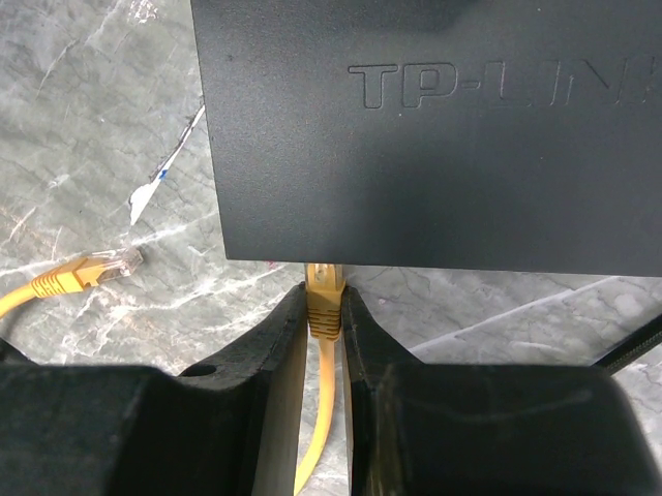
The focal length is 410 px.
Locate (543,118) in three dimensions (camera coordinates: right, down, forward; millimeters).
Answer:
(49, -30, 96)

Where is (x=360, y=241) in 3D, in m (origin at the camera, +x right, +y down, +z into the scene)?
(0.006, -0.001, 0.119)

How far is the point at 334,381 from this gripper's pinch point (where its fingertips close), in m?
0.039

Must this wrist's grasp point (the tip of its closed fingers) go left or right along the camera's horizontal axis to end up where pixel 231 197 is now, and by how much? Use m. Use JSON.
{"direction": "left", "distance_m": 0.026}

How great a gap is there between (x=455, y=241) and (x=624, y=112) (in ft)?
0.161

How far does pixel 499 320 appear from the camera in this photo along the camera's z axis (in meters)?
0.147

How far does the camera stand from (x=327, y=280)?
134 millimetres

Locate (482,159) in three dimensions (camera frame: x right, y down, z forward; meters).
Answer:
(0.036, -0.022, 0.103)

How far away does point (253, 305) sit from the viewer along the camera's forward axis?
6.42 inches

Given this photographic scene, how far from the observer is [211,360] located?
0.082 metres

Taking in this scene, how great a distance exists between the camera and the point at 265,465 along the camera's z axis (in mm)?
69

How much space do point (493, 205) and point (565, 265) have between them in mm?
27

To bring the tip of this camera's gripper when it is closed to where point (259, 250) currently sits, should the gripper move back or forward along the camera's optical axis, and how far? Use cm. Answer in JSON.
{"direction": "back", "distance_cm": 2.3}

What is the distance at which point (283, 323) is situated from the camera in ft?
0.341

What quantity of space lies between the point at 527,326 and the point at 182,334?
139 mm

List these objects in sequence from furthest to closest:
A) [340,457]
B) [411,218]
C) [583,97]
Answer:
[340,457], [411,218], [583,97]

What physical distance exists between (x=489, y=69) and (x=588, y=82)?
22 millimetres

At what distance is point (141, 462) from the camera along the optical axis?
1.30 inches

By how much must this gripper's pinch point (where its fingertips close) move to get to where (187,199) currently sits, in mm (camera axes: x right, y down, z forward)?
(-51, -36, 2)

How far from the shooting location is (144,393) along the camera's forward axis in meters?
0.033

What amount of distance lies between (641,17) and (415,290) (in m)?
0.098

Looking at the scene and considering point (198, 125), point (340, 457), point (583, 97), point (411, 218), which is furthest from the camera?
point (340, 457)

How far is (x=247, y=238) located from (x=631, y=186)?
4.11 inches

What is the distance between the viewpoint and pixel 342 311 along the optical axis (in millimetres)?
125

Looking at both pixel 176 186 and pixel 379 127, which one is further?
pixel 176 186

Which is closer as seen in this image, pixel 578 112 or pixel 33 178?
pixel 578 112

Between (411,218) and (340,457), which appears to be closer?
(411,218)
